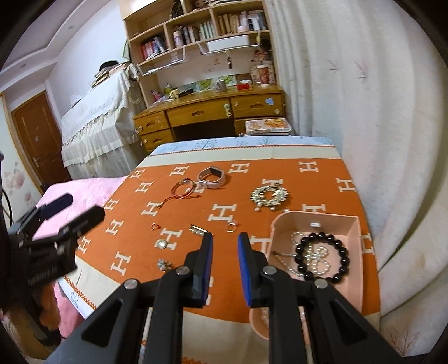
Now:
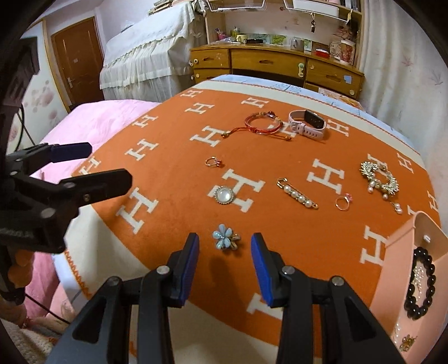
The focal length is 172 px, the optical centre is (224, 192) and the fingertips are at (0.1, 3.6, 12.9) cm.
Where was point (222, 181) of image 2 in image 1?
[160, 236]
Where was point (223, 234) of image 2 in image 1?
[162, 263]
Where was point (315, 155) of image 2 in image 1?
[216, 201]
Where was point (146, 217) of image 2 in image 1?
[126, 266]
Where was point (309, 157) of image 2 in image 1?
[211, 204]
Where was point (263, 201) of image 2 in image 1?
[182, 241]
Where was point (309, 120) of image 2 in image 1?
[214, 173]
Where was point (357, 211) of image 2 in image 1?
[244, 228]
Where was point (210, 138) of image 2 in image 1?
[152, 210]
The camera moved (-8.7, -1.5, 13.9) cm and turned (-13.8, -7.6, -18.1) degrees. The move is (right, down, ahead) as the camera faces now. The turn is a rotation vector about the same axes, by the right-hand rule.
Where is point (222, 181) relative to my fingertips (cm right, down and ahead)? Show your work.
Same point in image 1: (160, 236)
Lens distortion: too large to triangulate
Estimated depth ≈ 19.0 cm
Right of the camera = (x - centre x) * depth / focal length = (222 - 224) * 19.0 / 172 = -0.2 cm
Down from the camera = (y - centre y) * depth / focal length = (181 - 192) * 19.0 / 172 = -1.2 cm
Offset = (right, down, depth) - fingertips = (-0.2, -1.2, 19.0) - (0.1, 3.6, 12.9) = (-0.3, -4.8, 6.1) cm
Between the fingers? no
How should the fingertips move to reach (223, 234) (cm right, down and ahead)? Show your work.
Same point in image 1: (162, 263)
Lens distortion: too large to triangulate
Estimated depth ≈ 13.9 cm
Right of the camera = (x - centre x) * depth / focal length = (223 - 224) * 13.9 / 172 = -0.1 cm
Down from the camera = (y - centre y) * depth / focal length = (234 - 192) * 13.9 / 172 = 3.4 cm
Offset = (right, down, depth) - fingertips = (-0.1, 3.4, 13.9) - (0.1, 3.6, 12.9) = (-0.2, -0.2, 1.0) cm
Between the fingers? maybe
